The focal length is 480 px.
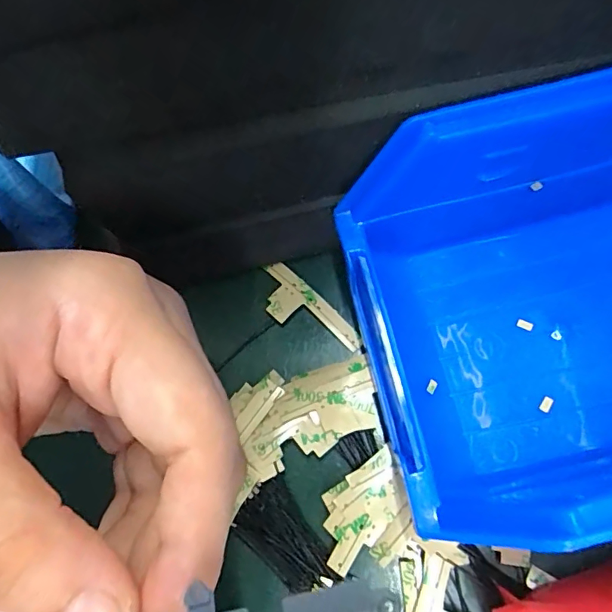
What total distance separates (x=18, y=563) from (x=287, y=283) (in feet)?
0.421

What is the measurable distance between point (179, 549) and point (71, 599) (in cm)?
2.1

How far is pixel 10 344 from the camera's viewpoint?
0.104 m

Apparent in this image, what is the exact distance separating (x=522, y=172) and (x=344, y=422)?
0.102 m

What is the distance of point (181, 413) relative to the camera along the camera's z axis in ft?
0.328

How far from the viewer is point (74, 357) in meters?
0.102

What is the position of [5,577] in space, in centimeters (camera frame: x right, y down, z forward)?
(-5.4, 4.9, 8.6)

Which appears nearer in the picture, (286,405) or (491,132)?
(491,132)

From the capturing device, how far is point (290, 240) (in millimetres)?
188

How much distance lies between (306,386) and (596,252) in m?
0.122

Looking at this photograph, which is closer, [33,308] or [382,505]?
[33,308]

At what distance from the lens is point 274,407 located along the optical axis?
0.174 metres

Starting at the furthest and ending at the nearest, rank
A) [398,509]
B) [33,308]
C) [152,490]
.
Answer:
[398,509]
[152,490]
[33,308]

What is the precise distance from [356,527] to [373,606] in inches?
1.07

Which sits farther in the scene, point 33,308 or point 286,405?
point 286,405

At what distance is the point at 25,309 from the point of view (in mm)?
104

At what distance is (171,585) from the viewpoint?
0.310 ft

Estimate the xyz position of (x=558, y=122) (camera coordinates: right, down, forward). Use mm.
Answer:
(70, -51, 132)

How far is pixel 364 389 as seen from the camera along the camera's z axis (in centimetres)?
17.2

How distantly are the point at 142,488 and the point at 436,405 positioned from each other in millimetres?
99

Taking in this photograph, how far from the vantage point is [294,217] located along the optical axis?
176 mm

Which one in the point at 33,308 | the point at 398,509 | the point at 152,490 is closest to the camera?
the point at 33,308

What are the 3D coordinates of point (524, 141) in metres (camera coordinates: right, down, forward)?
(0.062, -0.047, 0.136)
